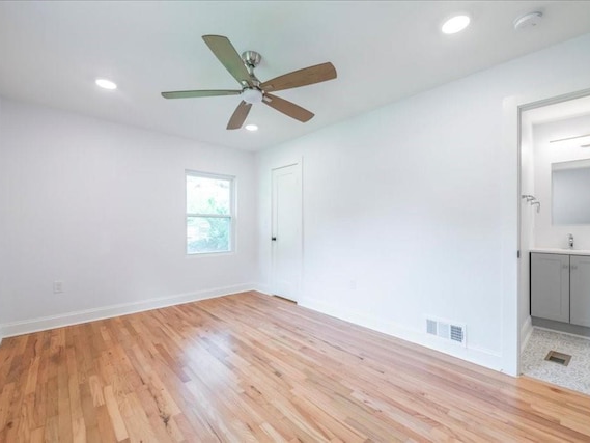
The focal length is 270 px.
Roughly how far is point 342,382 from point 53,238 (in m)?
3.44

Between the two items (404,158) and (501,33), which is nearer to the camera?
(501,33)

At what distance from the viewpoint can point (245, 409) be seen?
5.53 ft

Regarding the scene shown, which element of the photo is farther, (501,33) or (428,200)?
(428,200)

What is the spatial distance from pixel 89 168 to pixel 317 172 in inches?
115

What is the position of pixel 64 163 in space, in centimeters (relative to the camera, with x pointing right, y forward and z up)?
(-274, 304, 69)

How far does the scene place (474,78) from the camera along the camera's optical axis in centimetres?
238

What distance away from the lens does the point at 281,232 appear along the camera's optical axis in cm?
440

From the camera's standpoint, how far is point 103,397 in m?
1.75

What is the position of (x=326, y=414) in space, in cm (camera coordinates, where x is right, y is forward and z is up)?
(19, 166, -119)

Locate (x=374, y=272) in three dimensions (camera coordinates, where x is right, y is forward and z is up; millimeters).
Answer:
(895, 3060, -575)

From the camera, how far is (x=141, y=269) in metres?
3.58

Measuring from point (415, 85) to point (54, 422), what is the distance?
371 cm

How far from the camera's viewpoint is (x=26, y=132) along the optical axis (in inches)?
111

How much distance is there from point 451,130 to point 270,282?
337 cm

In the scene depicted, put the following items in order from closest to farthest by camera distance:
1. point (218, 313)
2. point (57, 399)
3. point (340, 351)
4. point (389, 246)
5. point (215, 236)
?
point (57, 399) → point (340, 351) → point (389, 246) → point (218, 313) → point (215, 236)

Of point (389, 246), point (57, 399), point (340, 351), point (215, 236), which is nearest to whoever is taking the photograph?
point (57, 399)

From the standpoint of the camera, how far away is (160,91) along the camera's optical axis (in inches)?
102

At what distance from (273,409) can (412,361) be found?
1313 millimetres

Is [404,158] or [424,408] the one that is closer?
[424,408]

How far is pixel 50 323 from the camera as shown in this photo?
114 inches

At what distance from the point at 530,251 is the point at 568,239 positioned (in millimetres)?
549

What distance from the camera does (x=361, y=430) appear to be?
5.05 feet
